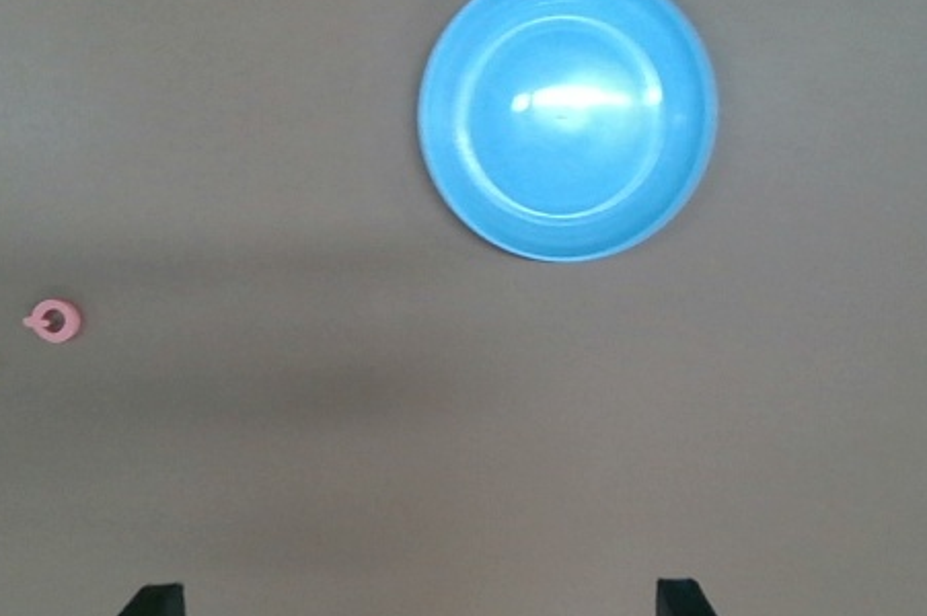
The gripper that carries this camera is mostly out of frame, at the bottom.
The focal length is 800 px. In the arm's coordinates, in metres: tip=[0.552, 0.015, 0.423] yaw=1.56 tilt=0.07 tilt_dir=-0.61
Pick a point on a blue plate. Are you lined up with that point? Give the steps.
Blue plate: pixel (566, 111)
Where the gripper would land: (475, 286)
Offset right in the picture ≈ 0.065 m
Offset up in the picture ≈ 0.123 m
Picture right, in the arm's axes = (cos(yaw), sin(yaw)) = (cos(1.56), sin(1.56)) = (0.011, 1.000)
Picture up, in the arm's axes = (-sin(yaw), cos(yaw)) = (-1.000, 0.011)
Move = offset right × picture right + offset up × picture up = 0.065 × (0.011, 1.000) + 0.123 × (-1.000, 0.011) = (-0.122, 0.066) m
New position = tip + move = (0.552, 0.015) + (-0.122, 0.066) = (0.430, 0.081) m
Distance to move = √((-0.122)² + 0.066²) = 0.139 m
Lined up (within 0.02 m)? 0.139 ≥ 0.02, so no
